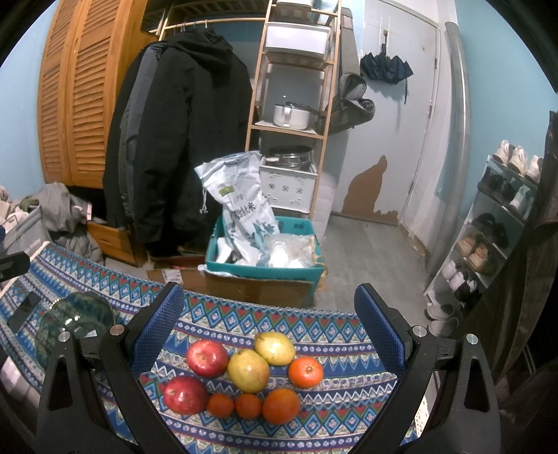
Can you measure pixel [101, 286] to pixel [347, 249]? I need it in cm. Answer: 132.8 centimeters
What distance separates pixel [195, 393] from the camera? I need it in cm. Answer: 23.3 centimeters
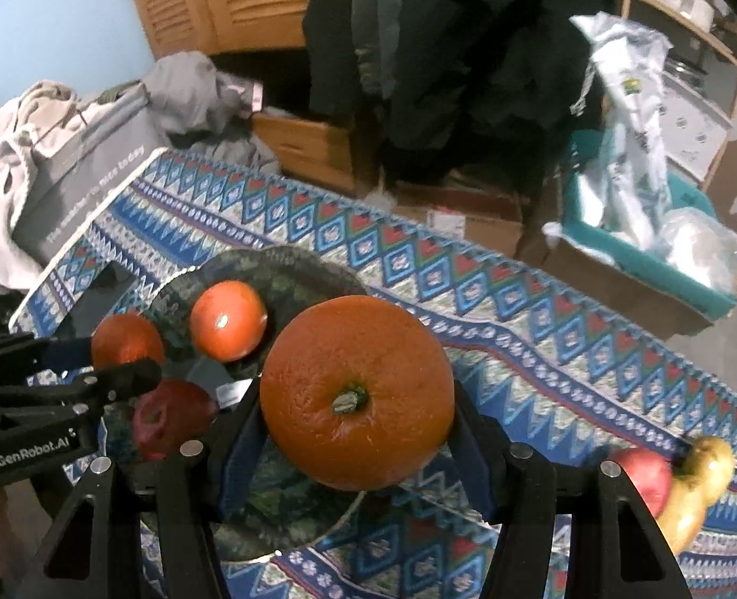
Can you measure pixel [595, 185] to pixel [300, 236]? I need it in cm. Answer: 44.1 centimeters
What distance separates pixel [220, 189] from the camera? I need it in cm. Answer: 35.8 centimeters
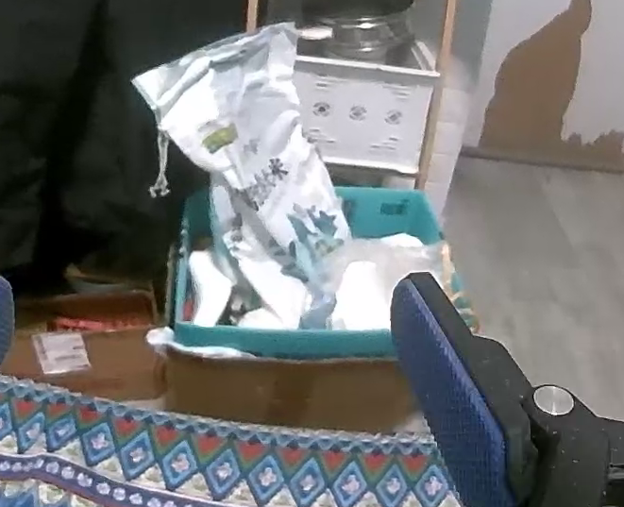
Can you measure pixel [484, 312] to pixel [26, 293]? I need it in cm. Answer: 92.4 centimeters
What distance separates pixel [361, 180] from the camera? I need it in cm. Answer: 89.7 centimeters
